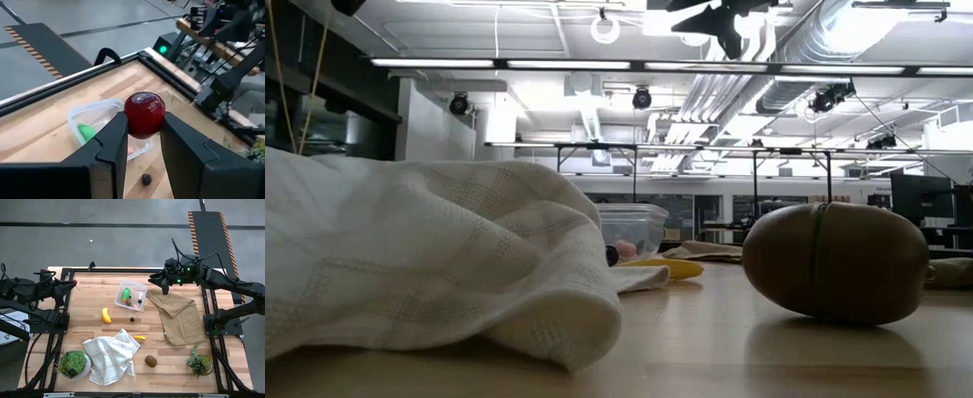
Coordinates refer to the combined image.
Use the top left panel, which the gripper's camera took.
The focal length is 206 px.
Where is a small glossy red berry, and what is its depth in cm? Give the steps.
Location: (145, 113)
Opposite edges: (141, 92), (150, 136)
Size in the image = √((150 − 141)² + (136 − 92)²) = 45 px
Real size ≈ 2.2 cm
Distance from the camera = focal length × real size ÷ size in the image = 206 × 2.2 ÷ 45 = 10.1 cm
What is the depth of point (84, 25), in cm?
289.9
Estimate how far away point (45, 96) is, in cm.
55.3
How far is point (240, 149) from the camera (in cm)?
72.3
